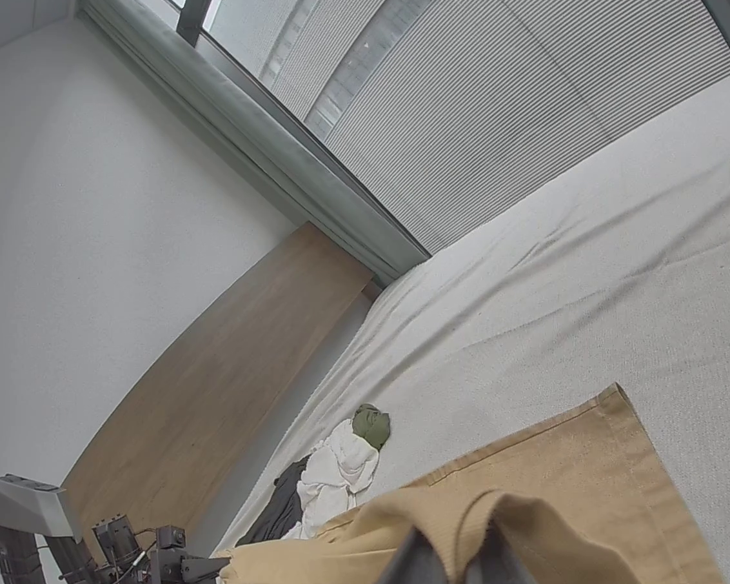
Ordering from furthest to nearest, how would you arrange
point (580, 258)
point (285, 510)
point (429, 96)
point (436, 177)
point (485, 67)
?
point (436, 177) > point (429, 96) > point (485, 67) > point (285, 510) > point (580, 258)

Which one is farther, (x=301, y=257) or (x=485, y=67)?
(x=301, y=257)

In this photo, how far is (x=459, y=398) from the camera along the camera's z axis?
0.435 meters

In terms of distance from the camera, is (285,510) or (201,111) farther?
(201,111)

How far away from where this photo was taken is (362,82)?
1190mm

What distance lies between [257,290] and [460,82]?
102.0cm

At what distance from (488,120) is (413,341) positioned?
2.647 ft

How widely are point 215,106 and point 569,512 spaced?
1.676 metres

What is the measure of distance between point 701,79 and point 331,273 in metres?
1.496

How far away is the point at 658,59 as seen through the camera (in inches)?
24.23

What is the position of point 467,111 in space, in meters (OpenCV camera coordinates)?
(0.322, -0.628, 1.052)

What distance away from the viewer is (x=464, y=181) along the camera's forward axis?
1.198m

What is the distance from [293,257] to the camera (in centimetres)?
142.3

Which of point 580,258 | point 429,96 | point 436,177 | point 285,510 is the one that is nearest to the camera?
point 580,258

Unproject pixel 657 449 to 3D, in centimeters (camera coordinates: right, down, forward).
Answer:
(20.4, 11.0, 16.1)

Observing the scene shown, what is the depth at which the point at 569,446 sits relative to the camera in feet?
0.754

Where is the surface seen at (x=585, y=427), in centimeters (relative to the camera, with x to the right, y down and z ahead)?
(18.4, 11.5, 22.8)

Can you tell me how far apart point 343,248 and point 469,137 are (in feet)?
2.387

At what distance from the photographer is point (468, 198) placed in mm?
1225

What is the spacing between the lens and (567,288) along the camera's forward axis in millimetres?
404

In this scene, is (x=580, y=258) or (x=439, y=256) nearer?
(x=580, y=258)

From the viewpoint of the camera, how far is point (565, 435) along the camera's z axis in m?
0.242

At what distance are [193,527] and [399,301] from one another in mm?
967
